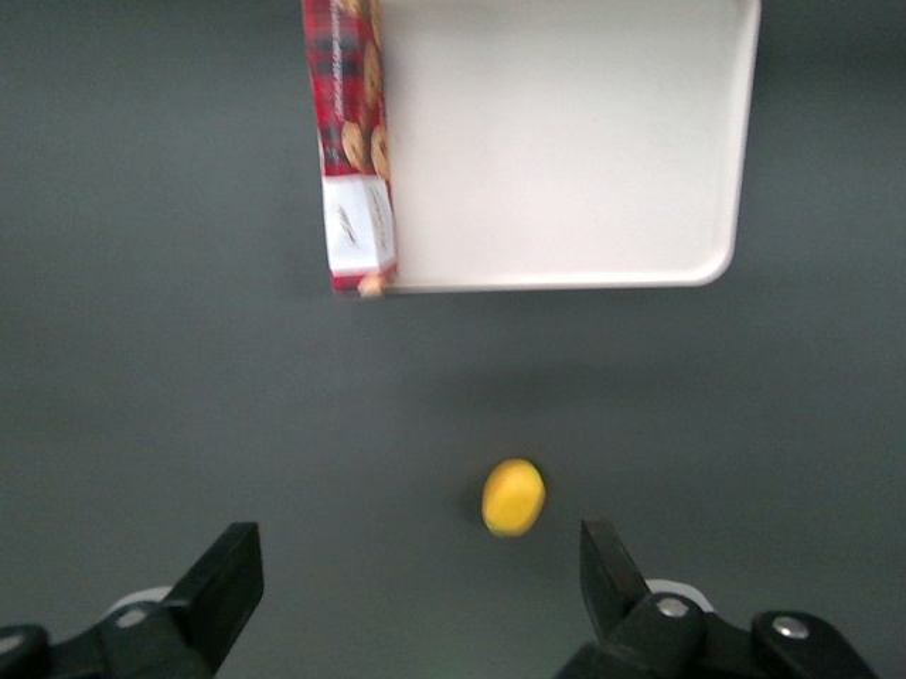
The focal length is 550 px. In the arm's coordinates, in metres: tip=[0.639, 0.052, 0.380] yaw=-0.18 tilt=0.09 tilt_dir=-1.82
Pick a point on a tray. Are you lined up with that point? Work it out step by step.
Tray: pixel (568, 143)
Where the gripper would land: (444, 302)
Offset right in the image ≈ 0.112 m
Offset up in the image ≈ 0.143 m
Image right, in the arm's axes = (cos(yaw), sin(yaw)) = (cos(-0.18), sin(-0.18)) = (0.984, -0.179)
Image up, in the arm's axes = (-sin(yaw), cos(yaw)) = (0.179, 0.984)
Move = offset right × image right + offset up × image up = 0.112 × (0.984, -0.179) + 0.143 × (0.179, 0.984) = (0.136, 0.121) m
Goal = tip + move = (0.639, 0.052) + (0.136, 0.121) = (0.775, 0.173) m
Length of the move = √(0.136² + 0.121²) = 0.182 m
Lined up (within 0.02 m)? 0.182 ≥ 0.02, so no
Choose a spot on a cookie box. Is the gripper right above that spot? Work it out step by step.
Cookie box: pixel (348, 143)
Where the gripper would land: (444, 302)
Offset right in the image ≈ -0.070 m
Offset up in the image ≈ 0.137 m
Image right, in the arm's axes = (cos(yaw), sin(yaw)) = (cos(-0.18), sin(-0.18)) = (0.984, -0.179)
Image up, in the arm's axes = (-sin(yaw), cos(yaw)) = (0.179, 0.984)
Move = offset right × image right + offset up × image up = -0.070 × (0.984, -0.179) + 0.137 × (0.179, 0.984) = (-0.044, 0.147) m
Goal = tip + move = (0.639, 0.052) + (-0.044, 0.147) = (0.595, 0.199) m
Length of the move = √((-0.044)² + 0.147²) = 0.153 m
Lined up (within 0.02 m)? 0.153 ≥ 0.02, so no
